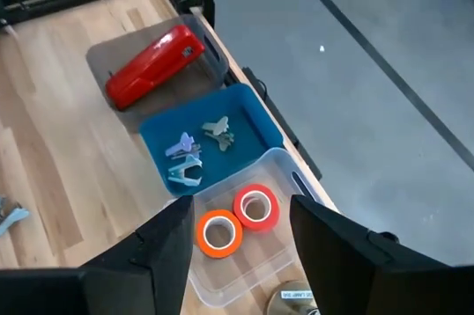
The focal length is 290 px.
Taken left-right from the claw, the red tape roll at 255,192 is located 1.6 inches right.
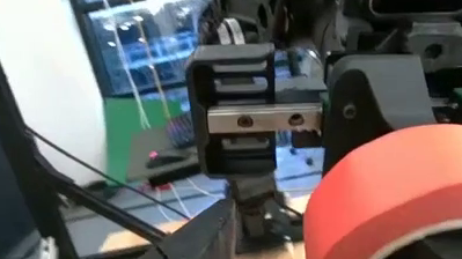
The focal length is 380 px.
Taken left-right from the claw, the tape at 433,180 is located 0.9 inches right.
